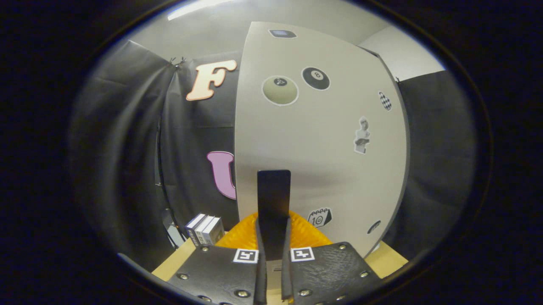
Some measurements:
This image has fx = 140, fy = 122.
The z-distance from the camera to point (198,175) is 22.0 in.
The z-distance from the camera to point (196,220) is 17.9 in.
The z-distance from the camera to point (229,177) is 22.5 in.
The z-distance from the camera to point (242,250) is 2.6 in.
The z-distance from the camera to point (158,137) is 19.7 in.
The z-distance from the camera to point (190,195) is 22.3 in.
